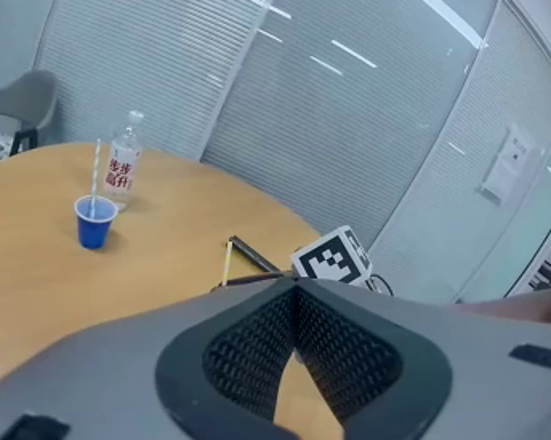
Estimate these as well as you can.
1. How far does the camera sit from pixel (x=165, y=98)?
97.1 cm.
2. How far does the camera sit from pixel (x=417, y=287)?
162.5 cm.
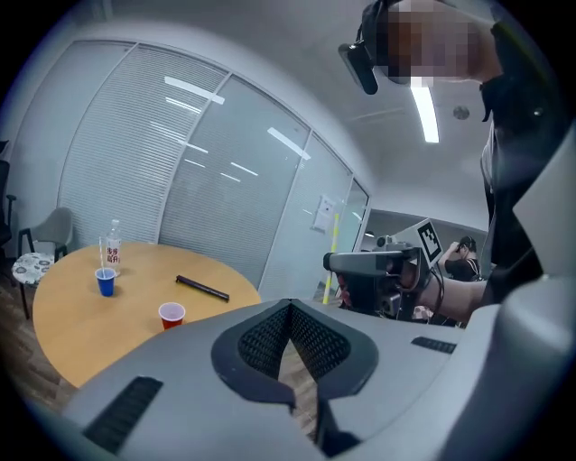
3. How far does the camera sit from pixel (x=274, y=194)?
137.8 cm.
4. How far does the camera sit from pixel (x=373, y=305)?
18.2 cm.
